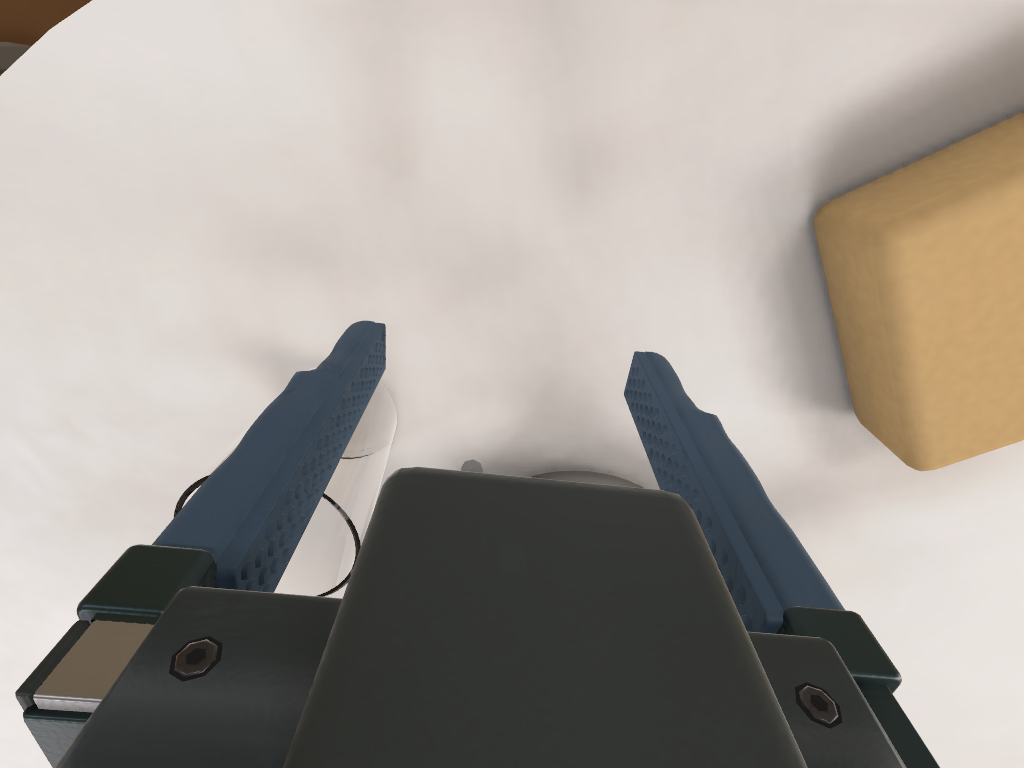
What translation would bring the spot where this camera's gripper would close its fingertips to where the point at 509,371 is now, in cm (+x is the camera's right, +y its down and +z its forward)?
(0.0, 0.2, 8.2)

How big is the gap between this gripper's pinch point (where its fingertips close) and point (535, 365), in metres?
0.081

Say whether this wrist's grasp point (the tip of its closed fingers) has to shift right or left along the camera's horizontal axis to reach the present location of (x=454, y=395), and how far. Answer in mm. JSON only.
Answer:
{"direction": "left", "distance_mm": 28}

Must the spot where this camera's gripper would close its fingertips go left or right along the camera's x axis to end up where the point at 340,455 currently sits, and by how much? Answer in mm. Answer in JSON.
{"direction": "left", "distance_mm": 41}

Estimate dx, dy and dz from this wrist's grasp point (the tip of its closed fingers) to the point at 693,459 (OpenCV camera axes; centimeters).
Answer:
(4.2, 2.5, -5.4)

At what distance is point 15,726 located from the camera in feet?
1.325

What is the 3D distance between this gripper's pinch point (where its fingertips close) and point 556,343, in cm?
7.9

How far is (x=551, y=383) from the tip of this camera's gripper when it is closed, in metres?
0.088

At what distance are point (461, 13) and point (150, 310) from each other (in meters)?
0.188

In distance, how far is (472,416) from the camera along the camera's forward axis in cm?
26.3

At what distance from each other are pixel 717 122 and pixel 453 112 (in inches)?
4.07

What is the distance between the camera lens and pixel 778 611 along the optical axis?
0.080m

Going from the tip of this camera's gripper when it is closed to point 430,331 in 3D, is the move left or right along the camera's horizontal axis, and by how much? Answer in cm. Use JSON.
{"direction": "left", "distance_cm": 3.8}

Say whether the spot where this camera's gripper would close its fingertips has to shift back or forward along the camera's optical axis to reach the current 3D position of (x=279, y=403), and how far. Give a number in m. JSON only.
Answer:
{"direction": "back", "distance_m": 0.055}

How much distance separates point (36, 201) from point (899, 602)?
0.517 metres

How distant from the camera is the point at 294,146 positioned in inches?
7.97

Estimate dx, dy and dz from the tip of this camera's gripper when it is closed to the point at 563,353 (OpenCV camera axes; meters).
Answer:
(0.026, -0.007, 0.077)

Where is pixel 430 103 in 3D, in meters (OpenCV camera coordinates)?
(-0.031, -0.108, 0.195)

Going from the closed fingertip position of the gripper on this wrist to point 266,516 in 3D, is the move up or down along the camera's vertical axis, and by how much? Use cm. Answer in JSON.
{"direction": "down", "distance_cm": 3.0}

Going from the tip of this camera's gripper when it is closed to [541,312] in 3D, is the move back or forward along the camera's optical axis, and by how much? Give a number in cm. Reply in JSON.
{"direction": "forward", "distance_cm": 6.7}
